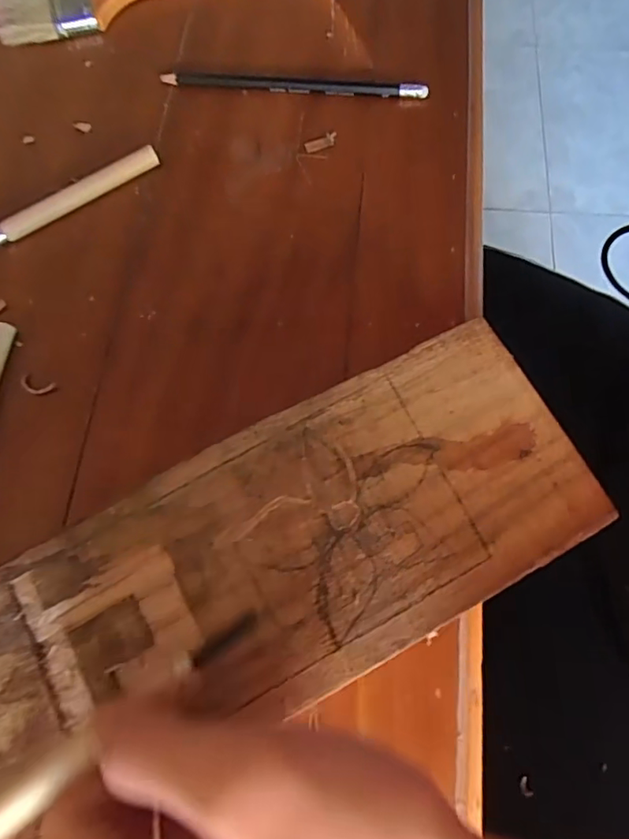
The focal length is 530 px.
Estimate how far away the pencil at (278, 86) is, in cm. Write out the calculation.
Opposite edges: (159, 79), (429, 91)
Physical span across the line of sight ≈ 17.8 cm
Span in pixels = √((429 − 159)² + (91 − 79)²) = 270 px
Distance = focal length × physical span ÷ span in pixels = 530 × 17.8 ÷ 270 = 34.9 cm
